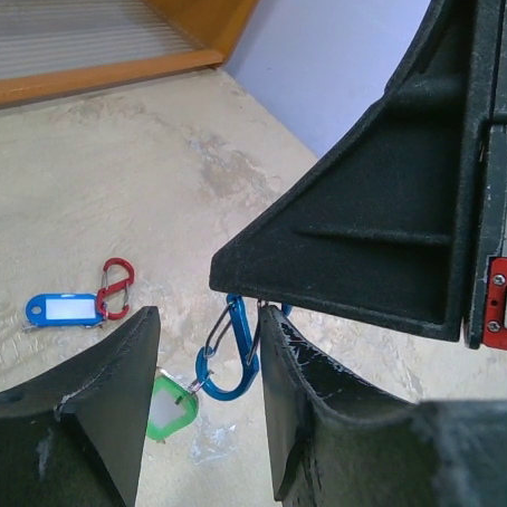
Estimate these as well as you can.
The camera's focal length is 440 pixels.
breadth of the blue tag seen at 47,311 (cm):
2.1
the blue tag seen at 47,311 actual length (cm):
4.1
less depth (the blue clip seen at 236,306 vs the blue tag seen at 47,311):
blue clip
